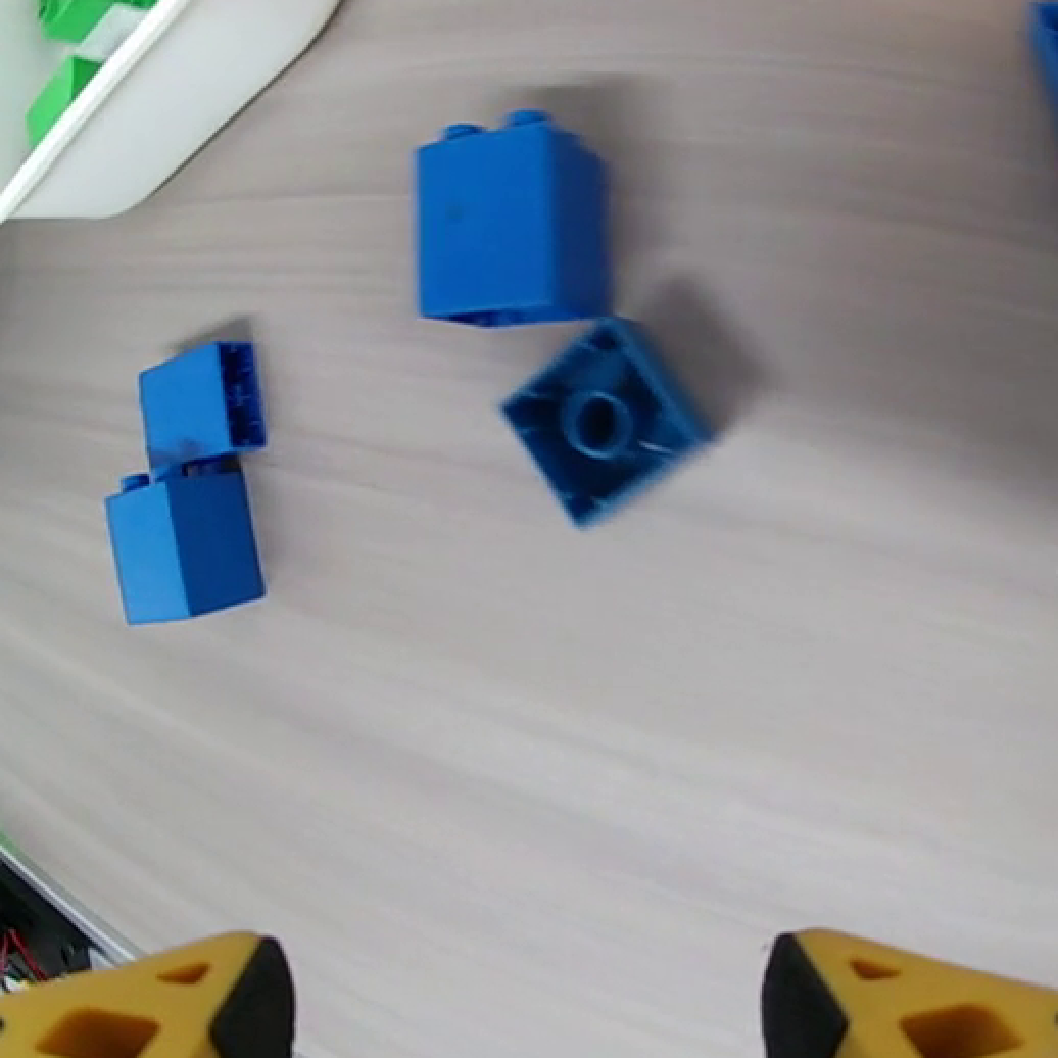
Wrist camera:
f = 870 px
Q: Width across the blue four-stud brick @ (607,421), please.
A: About 3.2 cm.
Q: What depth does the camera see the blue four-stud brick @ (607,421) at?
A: About 17.5 cm.
